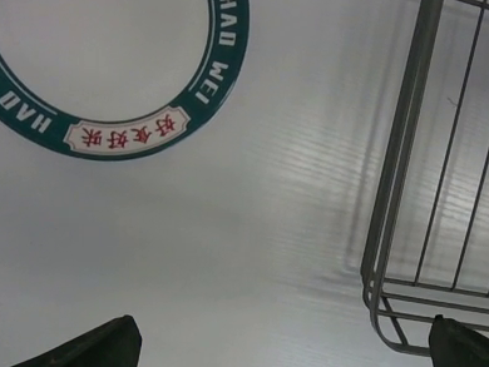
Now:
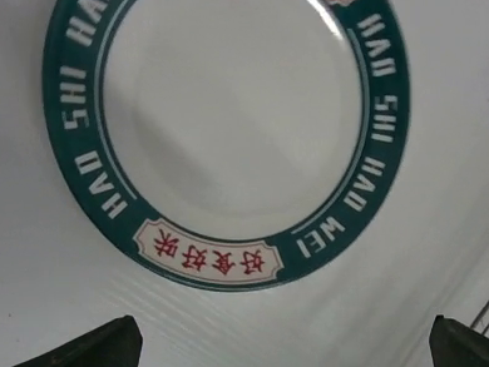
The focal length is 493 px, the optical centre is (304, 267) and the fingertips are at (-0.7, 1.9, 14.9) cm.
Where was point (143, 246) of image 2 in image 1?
[73, 144]
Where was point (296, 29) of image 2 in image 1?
out of view
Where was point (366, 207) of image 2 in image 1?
[237, 38]
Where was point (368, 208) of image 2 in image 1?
[239, 38]
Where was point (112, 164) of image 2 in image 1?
[28, 96]
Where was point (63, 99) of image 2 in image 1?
out of view
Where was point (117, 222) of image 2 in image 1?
[47, 133]
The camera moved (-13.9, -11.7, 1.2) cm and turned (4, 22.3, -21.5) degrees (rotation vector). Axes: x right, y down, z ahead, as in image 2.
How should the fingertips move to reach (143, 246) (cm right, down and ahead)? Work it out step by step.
Same point in image 1: (73, 144)
Lens distortion: small
Corrected for the turn = (73, 144) rotated by (-4, -22.3, 21.5) degrees = (-132, 11)
Shift in x = -132 - 143 = -275 px
Pixels from centre = -132 - 304 = -436 px
Depth = (focal length * move right - pixels from centre * move ahead) / shift = (493 * (-13.9) - (-436) * 1.2) / (-275) = (-6852.7 - (-523.2)) / (-275) = -6329.5 / (-275) = 23.0 cm
Right of the camera = (x - centre x) * depth / focal length = (143 - 304) * 23.0 / 493 = -7.5 cm
Down from the camera = (y - centre y) * depth / focal length = (246 - 267) * 23.0 / 493 = -1.0 cm
Offset = (right, down, depth) - fingertips = (-7.5, -1.0, 23.0) - (-0.7, 1.9, 14.9) = (-6.8, -2.9, 8.1) cm
Between the fingers? no
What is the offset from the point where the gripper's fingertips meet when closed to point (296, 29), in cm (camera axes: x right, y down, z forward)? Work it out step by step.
Same point in image 1: out of view, so can't triangulate
Depth ≈ 24.2 cm
Right of the camera = (x - centre x) * depth / focal length = (296 - 304) * 24.2 / 493 = -0.4 cm
Down from the camera = (y - centre y) * depth / focal length = (29 - 267) * 24.2 / 493 = -11.7 cm
Offset = (right, down, depth) - fingertips = (-0.4, -11.7, 24.2) - (-0.7, 1.9, 14.9) = (0.3, -13.6, 9.3) cm
Between the fingers? no
